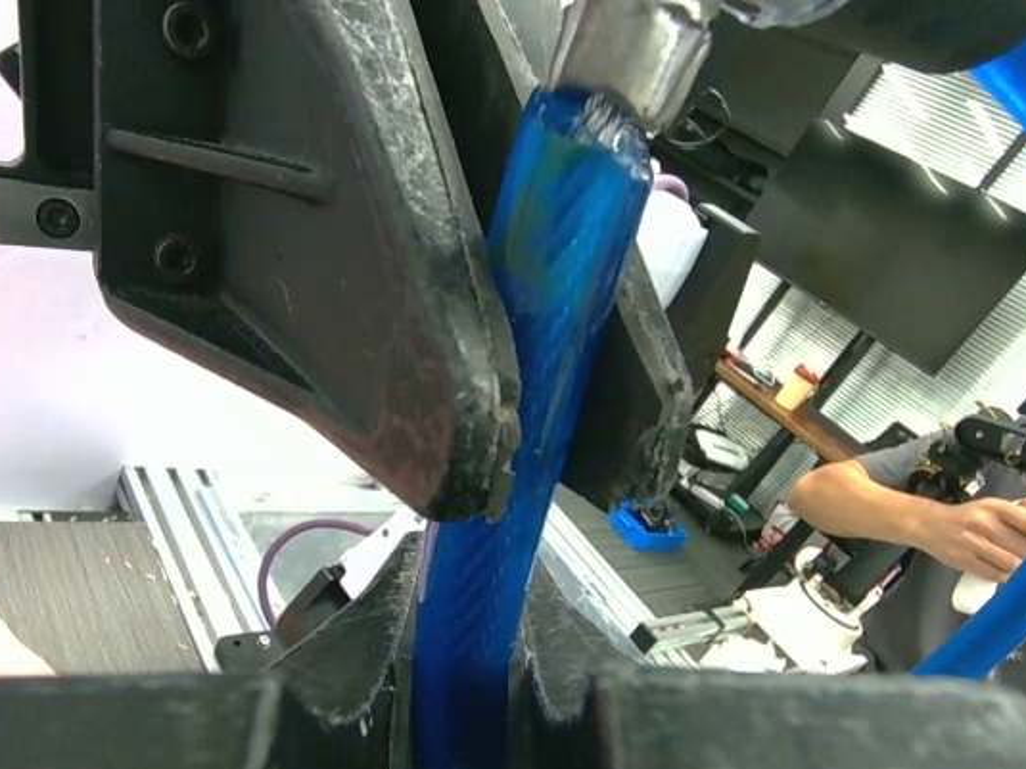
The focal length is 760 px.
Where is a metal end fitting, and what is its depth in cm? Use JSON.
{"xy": [637, 52], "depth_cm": 5.9}
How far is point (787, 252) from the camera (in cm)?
366.4
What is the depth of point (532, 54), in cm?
7.9
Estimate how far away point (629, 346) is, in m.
0.065
